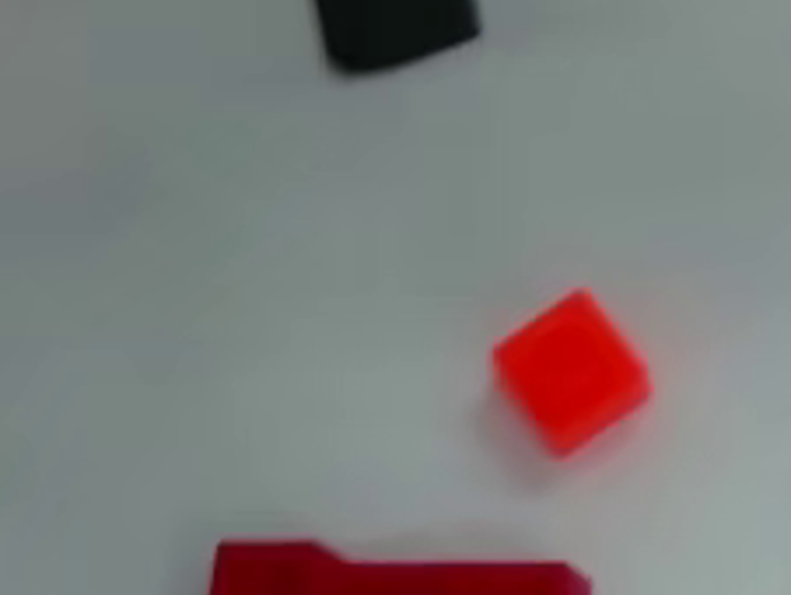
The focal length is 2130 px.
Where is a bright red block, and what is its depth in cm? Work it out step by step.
Location: (572, 372)
Edge pixels: (534, 319), (608, 425)
Size in pixels = √((608 − 534)² + (425 − 319)²) = 129 px
Real size ≈ 1.7 cm
Depth = focal length × real size ÷ size in pixels = 2130 × 1.7 ÷ 129 = 28.1 cm
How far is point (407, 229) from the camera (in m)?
0.30
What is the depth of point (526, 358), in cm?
28.1
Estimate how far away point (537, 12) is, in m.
0.30
